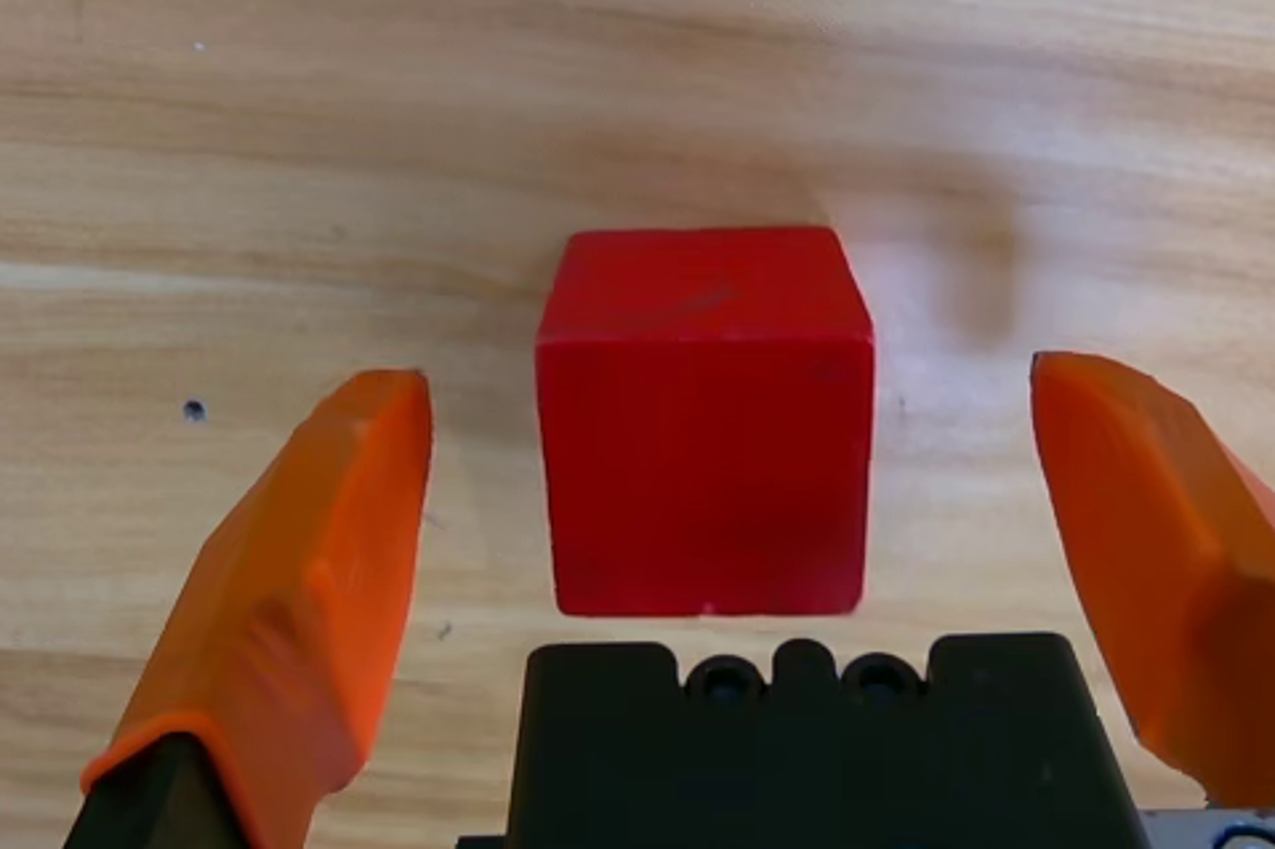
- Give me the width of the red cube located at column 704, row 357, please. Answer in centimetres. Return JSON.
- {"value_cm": 3.9}
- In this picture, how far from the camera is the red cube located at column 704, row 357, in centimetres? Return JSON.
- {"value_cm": 12.1}
